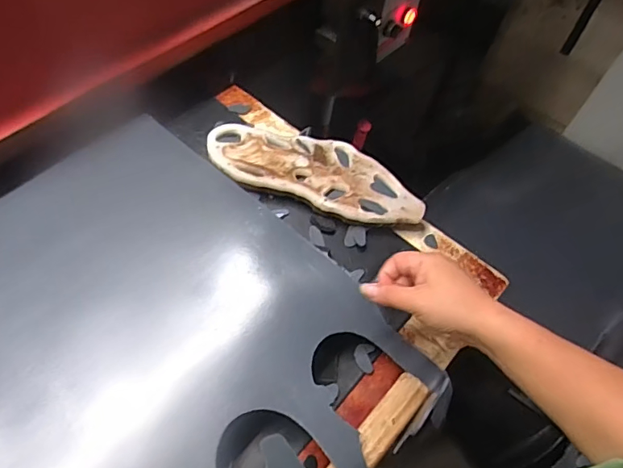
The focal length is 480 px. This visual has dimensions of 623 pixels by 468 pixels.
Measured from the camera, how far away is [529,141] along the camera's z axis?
1.86 metres

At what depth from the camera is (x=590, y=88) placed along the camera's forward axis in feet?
6.38

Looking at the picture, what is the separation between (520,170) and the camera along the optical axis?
1866mm

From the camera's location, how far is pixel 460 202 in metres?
2.04

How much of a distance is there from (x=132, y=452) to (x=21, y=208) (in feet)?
0.93

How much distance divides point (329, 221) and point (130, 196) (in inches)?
9.36

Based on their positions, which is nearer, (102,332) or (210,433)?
(210,433)

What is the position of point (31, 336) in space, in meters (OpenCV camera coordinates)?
(-0.265, 0.096, 0.437)

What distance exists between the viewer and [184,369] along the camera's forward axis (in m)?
0.44

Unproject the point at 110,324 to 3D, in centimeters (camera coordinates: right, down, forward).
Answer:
(-19.5, 8.8, 45.5)

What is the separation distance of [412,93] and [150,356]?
192.6 cm

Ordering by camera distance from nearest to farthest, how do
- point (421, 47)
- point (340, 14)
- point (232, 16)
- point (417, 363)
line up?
point (417, 363)
point (232, 16)
point (340, 14)
point (421, 47)

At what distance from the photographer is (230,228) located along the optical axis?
21.36 inches

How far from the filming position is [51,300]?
0.46 metres

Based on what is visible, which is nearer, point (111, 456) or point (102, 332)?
point (111, 456)

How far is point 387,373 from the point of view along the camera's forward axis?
51.0 cm

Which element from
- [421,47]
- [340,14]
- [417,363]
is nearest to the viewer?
[417,363]

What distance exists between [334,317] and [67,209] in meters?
0.31

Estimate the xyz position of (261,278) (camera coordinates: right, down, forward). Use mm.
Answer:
(-54, 48, 512)

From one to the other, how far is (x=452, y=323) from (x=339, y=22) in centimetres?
56.7

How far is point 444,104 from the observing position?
2.06 m

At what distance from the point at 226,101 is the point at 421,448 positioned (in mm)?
1247

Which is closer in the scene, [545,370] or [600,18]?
[545,370]
